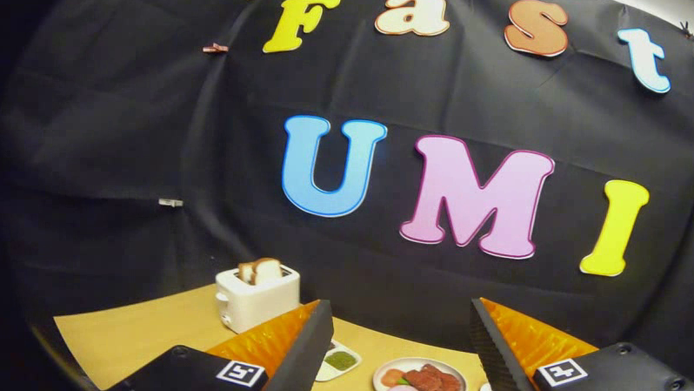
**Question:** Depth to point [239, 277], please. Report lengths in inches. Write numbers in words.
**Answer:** twenty-seven inches

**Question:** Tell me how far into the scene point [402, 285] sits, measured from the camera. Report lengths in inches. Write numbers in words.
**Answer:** thirty-one inches

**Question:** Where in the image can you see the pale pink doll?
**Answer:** can't see any pale pink doll

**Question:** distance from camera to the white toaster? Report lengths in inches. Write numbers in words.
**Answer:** twenty-five inches

